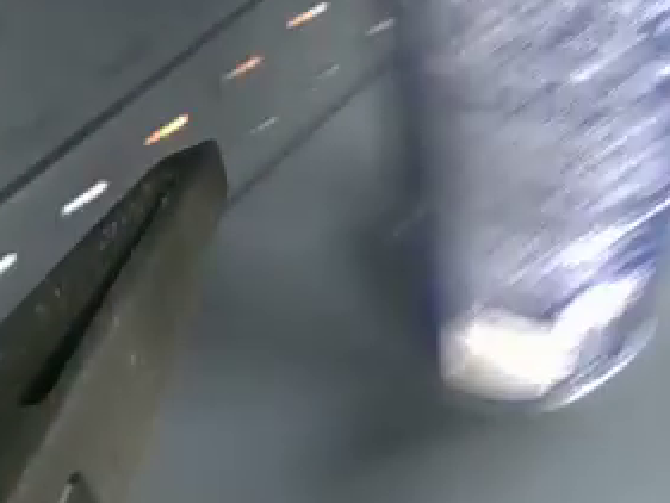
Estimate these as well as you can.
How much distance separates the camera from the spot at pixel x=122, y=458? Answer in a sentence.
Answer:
Judging by eye, the spot at pixel x=122, y=458 is 9.9 centimetres from the camera.
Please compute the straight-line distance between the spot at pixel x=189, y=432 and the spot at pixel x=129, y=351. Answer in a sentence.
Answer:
The real-world distance between the spot at pixel x=189, y=432 and the spot at pixel x=129, y=351 is approximately 11.3 centimetres.
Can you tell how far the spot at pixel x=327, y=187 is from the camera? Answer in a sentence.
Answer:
Measured from the camera, the spot at pixel x=327, y=187 is 24.7 centimetres away.
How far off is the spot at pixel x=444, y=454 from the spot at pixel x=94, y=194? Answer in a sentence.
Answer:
The 3D distance between the spot at pixel x=94, y=194 and the spot at pixel x=444, y=454 comes to 10.6 centimetres.
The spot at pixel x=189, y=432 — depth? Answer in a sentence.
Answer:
From where the picture was taken, the spot at pixel x=189, y=432 is about 20.8 centimetres away.
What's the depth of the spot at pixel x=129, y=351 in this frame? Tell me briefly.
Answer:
The depth of the spot at pixel x=129, y=351 is 10.0 centimetres.
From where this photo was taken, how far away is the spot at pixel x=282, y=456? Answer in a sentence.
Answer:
Judging by eye, the spot at pixel x=282, y=456 is 20.4 centimetres from the camera.
